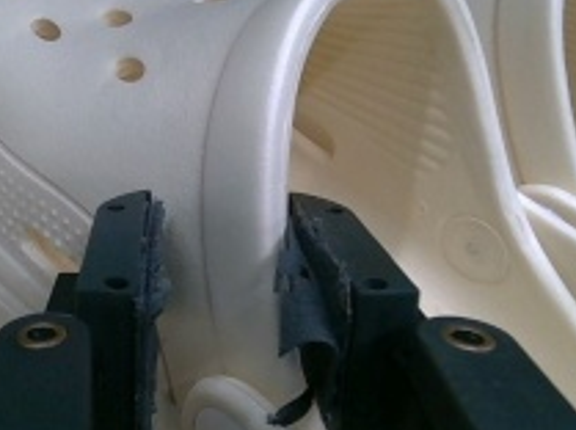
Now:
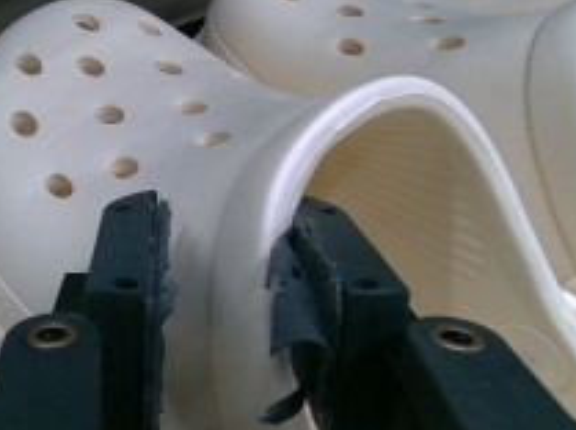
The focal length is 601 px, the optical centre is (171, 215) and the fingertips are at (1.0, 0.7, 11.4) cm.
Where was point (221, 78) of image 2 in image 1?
out of view
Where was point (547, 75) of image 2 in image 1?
out of view
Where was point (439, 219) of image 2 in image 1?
[413, 110]
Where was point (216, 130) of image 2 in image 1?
out of view
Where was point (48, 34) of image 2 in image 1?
out of view
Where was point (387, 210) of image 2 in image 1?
[364, 101]
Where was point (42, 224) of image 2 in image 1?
[27, 64]
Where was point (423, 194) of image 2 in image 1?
[400, 84]
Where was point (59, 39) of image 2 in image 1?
out of view
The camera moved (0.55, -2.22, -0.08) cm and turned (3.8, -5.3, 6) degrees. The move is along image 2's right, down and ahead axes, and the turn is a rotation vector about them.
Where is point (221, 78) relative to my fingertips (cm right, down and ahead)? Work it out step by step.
Same point in image 1: out of view, so can't triangulate
Depth by eye ~ 16.5 cm
Right of the camera = (x - centre x) * depth / focal length = (221 - 171) * 16.5 / 601 = 1.4 cm
Down from the camera = (y - centre y) * depth / focal length = (78 - 215) * 16.5 / 601 = -3.8 cm
Offset = (right, down, depth) - fingertips = (1.4, -3.8, 16.5) - (1.0, 0.7, 11.4) = (0.4, -4.5, 5.1) cm
Is that point where the fingertips would close? no
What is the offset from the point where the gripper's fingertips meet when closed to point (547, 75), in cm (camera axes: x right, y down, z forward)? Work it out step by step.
Same point in image 1: out of view, so can't triangulate
Depth by eye ~ 12.9 cm
Right of the camera = (x - centre x) * depth / focal length = (547 - 171) * 12.9 / 601 = 8.1 cm
Down from the camera = (y - centre y) * depth / focal length = (75 - 215) * 12.9 / 601 = -3.0 cm
Offset = (right, down, depth) - fingertips = (8.1, -3.0, 12.9) - (1.0, 0.7, 11.4) = (7.1, -3.7, 1.5) cm
Is that point where the fingertips would close? no
